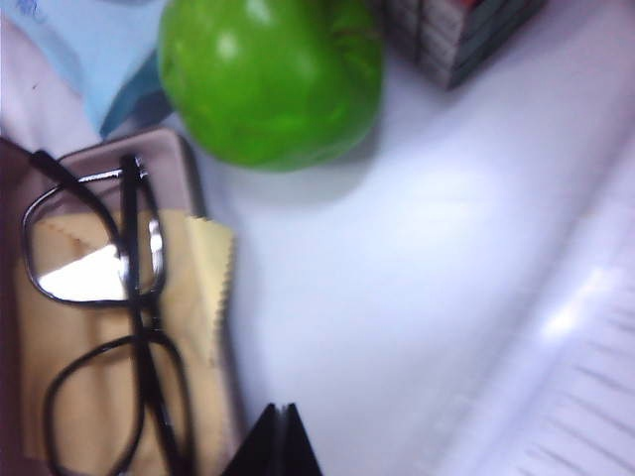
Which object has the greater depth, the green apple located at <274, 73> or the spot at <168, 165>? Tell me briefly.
Probably the spot at <168, 165>.

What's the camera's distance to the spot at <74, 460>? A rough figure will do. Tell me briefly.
179 millimetres from the camera.

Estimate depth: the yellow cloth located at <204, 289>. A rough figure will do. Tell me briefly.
About 186 millimetres from the camera.

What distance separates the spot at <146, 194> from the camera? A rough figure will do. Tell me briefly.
Roughly 197 millimetres from the viewpoint.

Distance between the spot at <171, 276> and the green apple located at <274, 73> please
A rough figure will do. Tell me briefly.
approx 100 millimetres

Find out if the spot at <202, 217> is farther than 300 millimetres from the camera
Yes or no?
no

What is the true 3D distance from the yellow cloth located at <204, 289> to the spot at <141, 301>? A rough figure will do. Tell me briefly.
The distance is about 25 millimetres.

